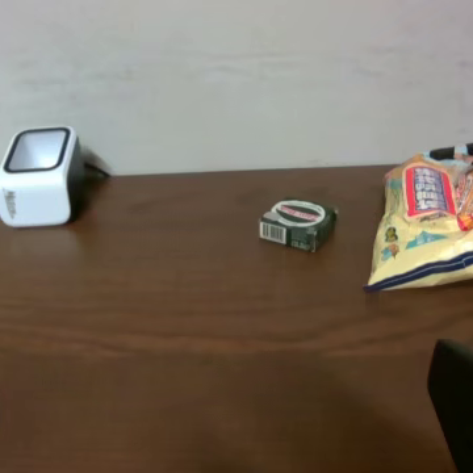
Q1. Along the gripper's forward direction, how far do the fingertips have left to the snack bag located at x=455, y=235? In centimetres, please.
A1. 24.6 centimetres in the pointing direction.

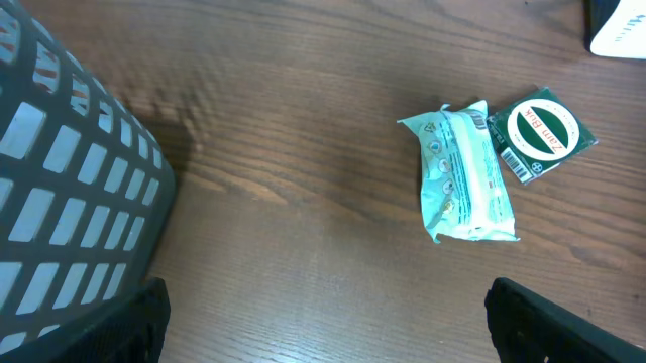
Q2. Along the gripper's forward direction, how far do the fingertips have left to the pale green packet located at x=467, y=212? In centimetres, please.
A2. 14.2 centimetres in the pointing direction.

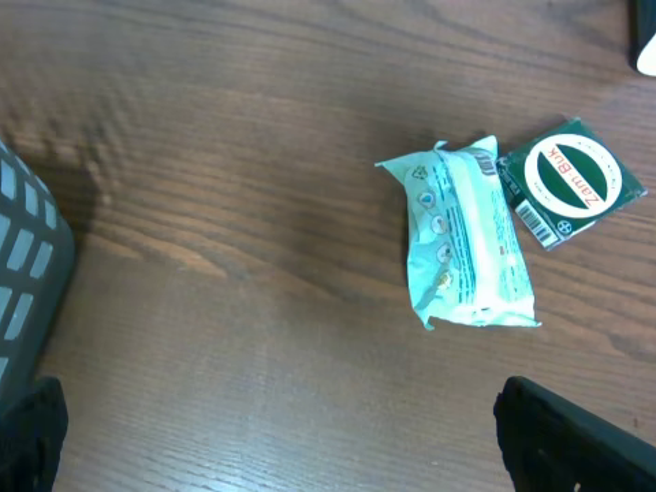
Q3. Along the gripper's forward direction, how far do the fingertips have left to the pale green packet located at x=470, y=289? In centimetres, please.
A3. 14.2 centimetres in the pointing direction.

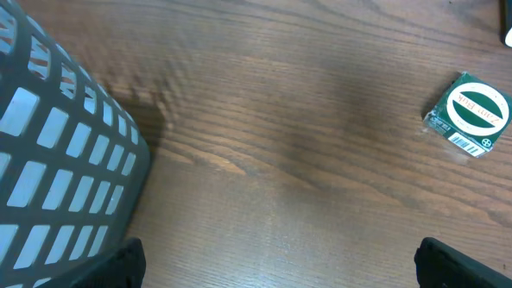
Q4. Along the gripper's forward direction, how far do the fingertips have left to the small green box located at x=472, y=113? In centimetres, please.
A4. 19.4 centimetres in the pointing direction.

